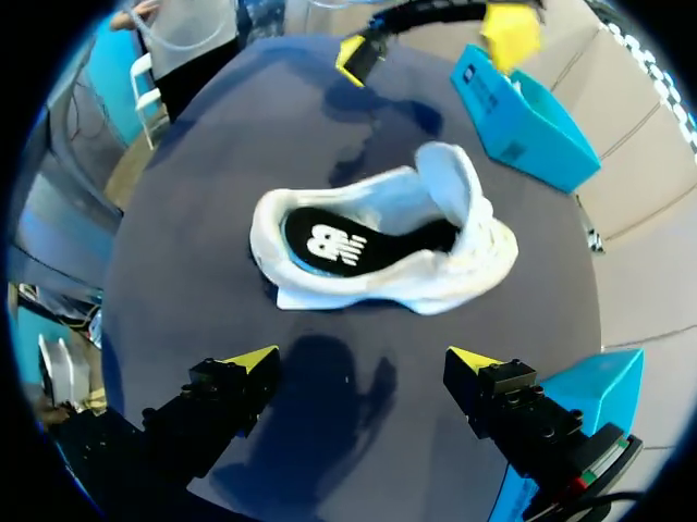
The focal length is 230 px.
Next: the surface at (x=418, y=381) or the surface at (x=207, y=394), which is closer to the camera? surface at (x=207, y=394)
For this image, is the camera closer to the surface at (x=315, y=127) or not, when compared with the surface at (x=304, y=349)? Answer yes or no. No
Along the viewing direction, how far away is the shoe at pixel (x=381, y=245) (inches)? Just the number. 8.2
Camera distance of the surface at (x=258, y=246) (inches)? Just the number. 5.6
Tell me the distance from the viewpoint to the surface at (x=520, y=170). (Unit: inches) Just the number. 14.3
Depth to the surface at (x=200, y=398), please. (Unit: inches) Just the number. 2.0
